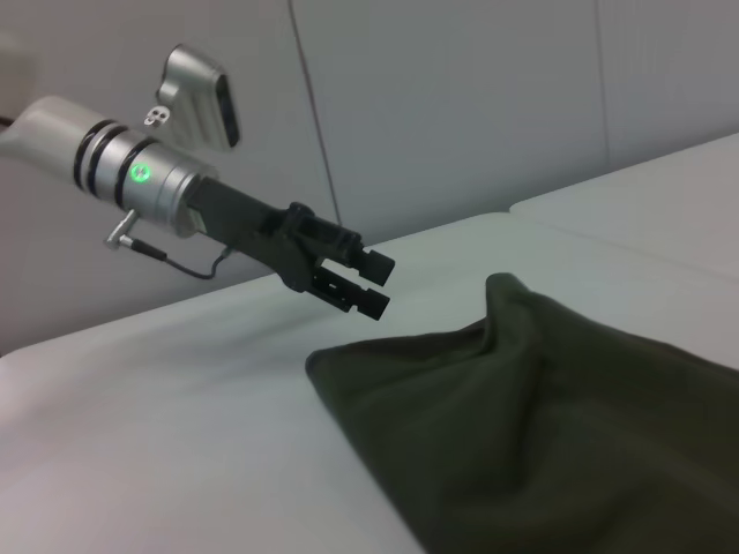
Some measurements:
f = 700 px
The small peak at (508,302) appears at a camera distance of 56.3 centimeters.
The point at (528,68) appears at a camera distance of 87.2 centimeters.
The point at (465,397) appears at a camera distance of 45.0 centimeters.
